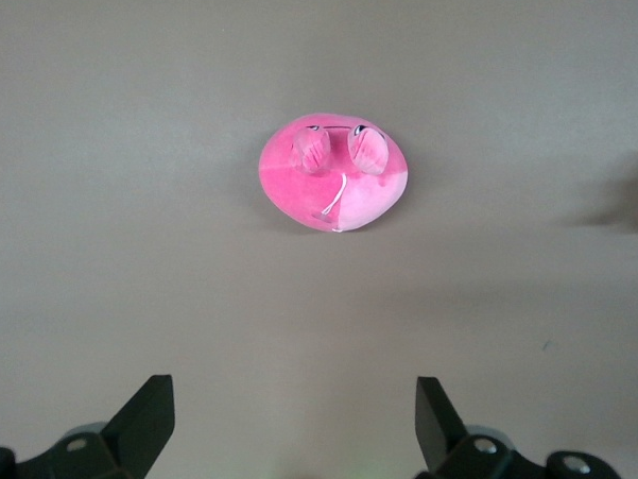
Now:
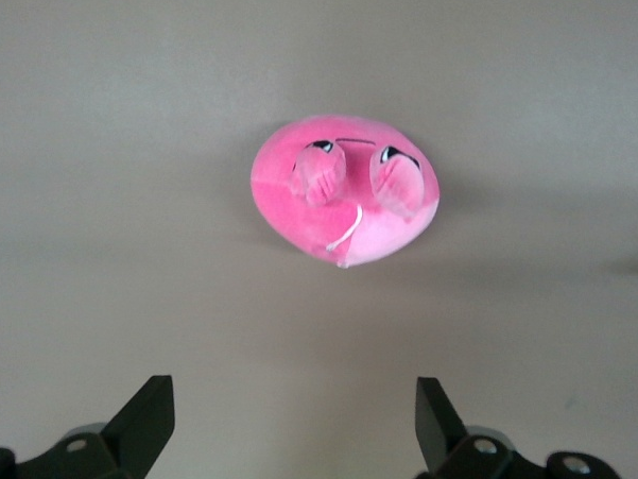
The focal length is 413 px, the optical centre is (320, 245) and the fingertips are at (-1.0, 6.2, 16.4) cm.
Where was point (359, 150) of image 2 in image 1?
[339, 132]
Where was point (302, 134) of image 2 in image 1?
[295, 126]
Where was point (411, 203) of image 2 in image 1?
[379, 159]
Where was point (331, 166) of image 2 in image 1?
[319, 139]
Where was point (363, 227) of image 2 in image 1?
[348, 191]
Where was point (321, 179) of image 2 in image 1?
[313, 148]
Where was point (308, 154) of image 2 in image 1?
[301, 133]
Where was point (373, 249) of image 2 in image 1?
[359, 211]
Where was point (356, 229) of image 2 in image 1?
[343, 193]
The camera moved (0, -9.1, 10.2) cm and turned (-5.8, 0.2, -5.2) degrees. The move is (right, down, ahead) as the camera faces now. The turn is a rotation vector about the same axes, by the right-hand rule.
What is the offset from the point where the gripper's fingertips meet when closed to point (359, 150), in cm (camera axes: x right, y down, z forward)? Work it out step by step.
Same point in image 1: (339, 132)
Lens distortion: small
Without the rotation = (339, 132) rotated by (5.8, -0.2, 5.2) degrees = (351, 88)
Disparity in y = 88 − 150 = -62 px
Pixels from centre = 88 − 245 = -157 px
Depth = (focal length × move down − pixels from centre × move ahead) ÷ disparity = (413 × (-9.1) − (-157) × 10.2) ÷ (-62) = (-3758.3 − (-1601.4)) ÷ (-62) = -2156.9 ÷ (-62) = 34.8 cm
Right of the camera = (x − centre x) × depth ÷ focal length = (359 − 320) × 34.8 ÷ 413 = 3.3 cm
Down from the camera = (y − centre y) × depth ÷ focal length = (150 − 245) × 34.8 ÷ 413 = -8.0 cm
From the fingertips = (right, down, depth) − fingertips = (3.3, -8.0, 34.8) − (-1.0, 6.2, 16.4) = (4.3, -14.2, 18.4) cm
Between the fingers? no
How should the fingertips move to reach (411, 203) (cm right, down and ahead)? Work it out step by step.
Same point in image 1: (379, 159)
Lens distortion: small
Without the rotation = (379, 159) rotated by (5.8, -0.2, 5.2) degrees = (389, 120)
Disparity in y = 120 − 203 = -83 px
Pixels from centre = 120 − 245 = -125 px
Depth = (focal length × move down − pixels from centre × move ahead) ÷ disparity = (413 × (-9.1) − (-125) × 10.2) ÷ (-83) = (-3758.3 − (-1275)) ÷ (-83) = -2483.3 ÷ (-83) = 29.9 cm
Right of the camera = (x − centre x) × depth ÷ focal length = (411 − 320) × 29.9 ÷ 413 = 6.6 cm
Down from the camera = (y − centre y) × depth ÷ focal length = (203 − 245) × 29.9 ÷ 413 = -3.0 cm
From the fingertips = (right, down, depth) − fingertips = (6.6, -3.0, 29.9) − (-1.0, 6.2, 16.4) = (7.6, -9.2, 13.5) cm
Between the fingers? no
